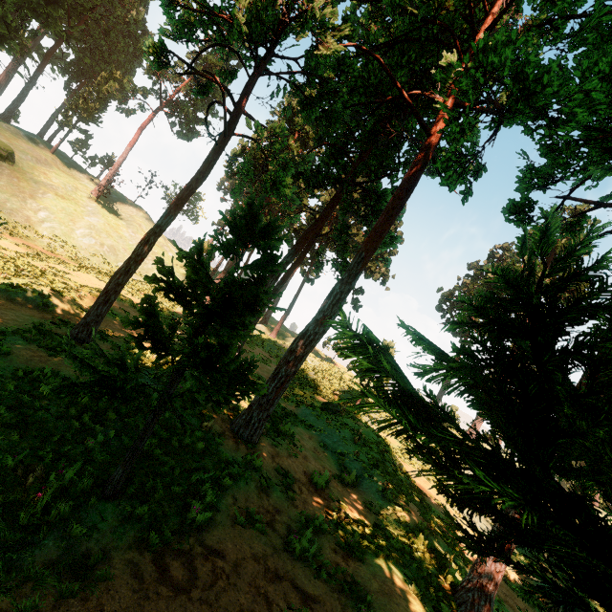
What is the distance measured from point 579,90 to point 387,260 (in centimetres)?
1431

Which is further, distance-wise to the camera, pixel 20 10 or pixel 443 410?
pixel 20 10

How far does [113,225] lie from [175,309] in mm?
20316

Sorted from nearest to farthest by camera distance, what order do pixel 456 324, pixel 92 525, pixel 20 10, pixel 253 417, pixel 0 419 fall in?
1. pixel 456 324
2. pixel 92 525
3. pixel 0 419
4. pixel 253 417
5. pixel 20 10

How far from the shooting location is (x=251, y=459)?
925 cm

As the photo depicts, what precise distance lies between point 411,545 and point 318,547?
13.1 ft

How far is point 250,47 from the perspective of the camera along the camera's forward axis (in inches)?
488

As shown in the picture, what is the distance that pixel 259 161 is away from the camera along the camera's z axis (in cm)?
3197

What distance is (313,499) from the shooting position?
9.83 m

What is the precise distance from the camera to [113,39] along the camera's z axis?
175ft

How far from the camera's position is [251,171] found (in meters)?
12.0

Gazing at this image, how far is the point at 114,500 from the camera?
18.1 feet

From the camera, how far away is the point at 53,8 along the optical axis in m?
42.7

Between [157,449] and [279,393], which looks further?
[279,393]

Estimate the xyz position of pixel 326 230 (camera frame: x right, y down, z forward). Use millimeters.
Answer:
(2635, -9621, 39219)

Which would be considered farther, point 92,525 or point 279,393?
point 279,393

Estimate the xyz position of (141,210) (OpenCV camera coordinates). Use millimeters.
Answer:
(-28604, -16499, 53062)

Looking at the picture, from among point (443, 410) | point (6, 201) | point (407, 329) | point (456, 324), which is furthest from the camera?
point (6, 201)

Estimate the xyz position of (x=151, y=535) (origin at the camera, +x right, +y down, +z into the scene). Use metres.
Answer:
(-2.75, 4.08, 5.45)

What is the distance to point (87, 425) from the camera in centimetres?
718

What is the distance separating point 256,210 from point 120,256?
117 ft

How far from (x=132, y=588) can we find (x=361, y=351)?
5.45 meters

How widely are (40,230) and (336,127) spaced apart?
30896 mm
